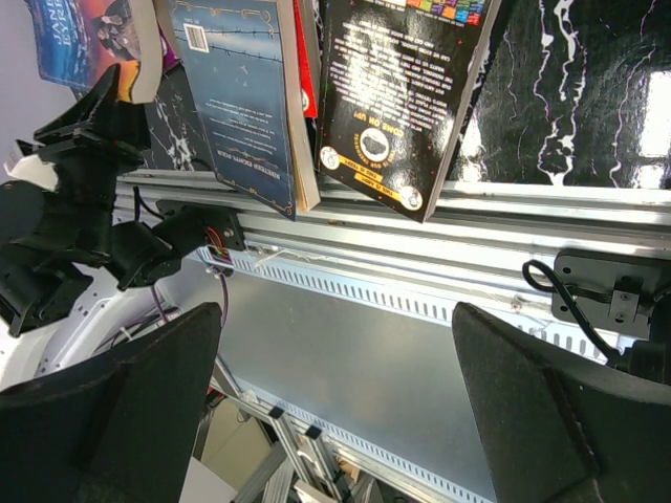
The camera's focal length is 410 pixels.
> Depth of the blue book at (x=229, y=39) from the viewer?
366 millimeters
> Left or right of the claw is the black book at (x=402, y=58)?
right
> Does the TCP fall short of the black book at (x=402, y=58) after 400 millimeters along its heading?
no
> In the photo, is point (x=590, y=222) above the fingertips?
yes
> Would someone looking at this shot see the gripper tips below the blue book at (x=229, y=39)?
yes
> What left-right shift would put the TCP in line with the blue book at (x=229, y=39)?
left by 96 millimeters
